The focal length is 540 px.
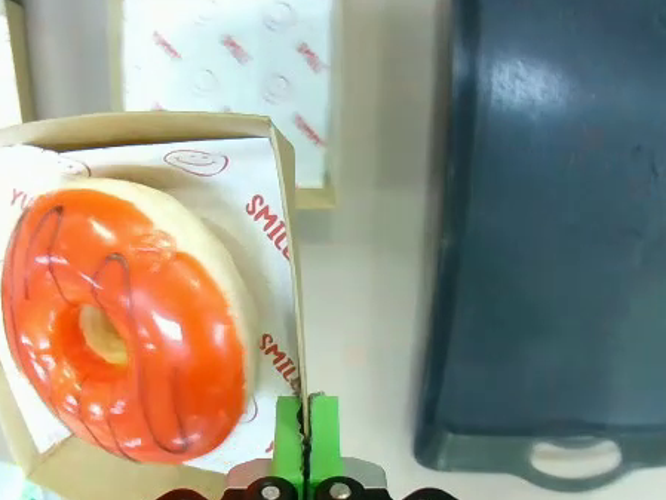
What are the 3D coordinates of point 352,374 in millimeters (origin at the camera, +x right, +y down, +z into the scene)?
(15, 93, 396)

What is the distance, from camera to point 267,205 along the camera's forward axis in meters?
0.140

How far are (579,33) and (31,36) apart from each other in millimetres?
346

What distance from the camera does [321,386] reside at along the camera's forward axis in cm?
40.5

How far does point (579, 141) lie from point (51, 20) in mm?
345

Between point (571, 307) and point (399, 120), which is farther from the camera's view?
point (571, 307)

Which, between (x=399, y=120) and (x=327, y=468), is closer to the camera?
(x=327, y=468)

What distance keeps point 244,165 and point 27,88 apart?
0.895 feet

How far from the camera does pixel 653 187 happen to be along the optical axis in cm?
30.7

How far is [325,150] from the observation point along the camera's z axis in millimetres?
324

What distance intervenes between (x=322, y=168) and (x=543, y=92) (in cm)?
14.2

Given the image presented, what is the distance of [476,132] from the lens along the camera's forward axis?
30.7 centimetres

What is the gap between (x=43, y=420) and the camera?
0.185 meters

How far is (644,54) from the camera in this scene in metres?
0.274

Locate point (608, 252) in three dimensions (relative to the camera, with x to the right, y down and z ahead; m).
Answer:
(0.185, 0.000, 0.329)

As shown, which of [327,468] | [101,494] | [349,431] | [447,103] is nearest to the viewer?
[327,468]

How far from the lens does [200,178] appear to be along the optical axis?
13.9cm

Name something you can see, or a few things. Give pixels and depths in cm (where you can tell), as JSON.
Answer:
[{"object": "box", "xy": [116, 125], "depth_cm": 13.8}, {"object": "red donut", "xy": [125, 325]}]
